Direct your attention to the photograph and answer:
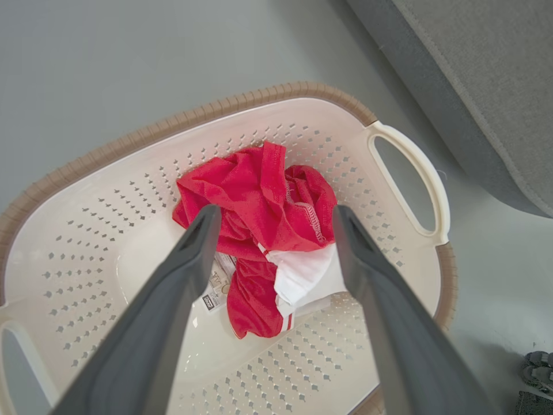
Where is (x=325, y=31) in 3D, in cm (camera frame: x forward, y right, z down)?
(38.4, 6.9, -24.4)

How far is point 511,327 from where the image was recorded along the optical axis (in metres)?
0.411

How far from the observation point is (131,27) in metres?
0.297

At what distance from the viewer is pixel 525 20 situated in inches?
9.01

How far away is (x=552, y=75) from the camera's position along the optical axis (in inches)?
9.48

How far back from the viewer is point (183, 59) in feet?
1.008

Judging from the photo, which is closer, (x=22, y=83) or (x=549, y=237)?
(x=22, y=83)

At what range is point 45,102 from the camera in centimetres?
26.2

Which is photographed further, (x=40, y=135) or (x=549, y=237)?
(x=549, y=237)

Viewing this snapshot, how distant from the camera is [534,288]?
1.431ft

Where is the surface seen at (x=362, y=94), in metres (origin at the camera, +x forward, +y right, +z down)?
(0.388, 0.119, -0.156)

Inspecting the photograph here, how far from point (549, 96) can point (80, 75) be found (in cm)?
45.0

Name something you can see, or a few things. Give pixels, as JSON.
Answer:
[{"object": "basket", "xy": [158, 130]}, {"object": "clothing", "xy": [256, 196]}]

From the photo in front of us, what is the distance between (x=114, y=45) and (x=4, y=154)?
15.5cm

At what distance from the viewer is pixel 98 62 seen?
28.3 centimetres

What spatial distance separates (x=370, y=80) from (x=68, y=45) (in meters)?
0.372

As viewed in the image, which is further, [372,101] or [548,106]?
[372,101]

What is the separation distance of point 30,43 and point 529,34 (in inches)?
18.53
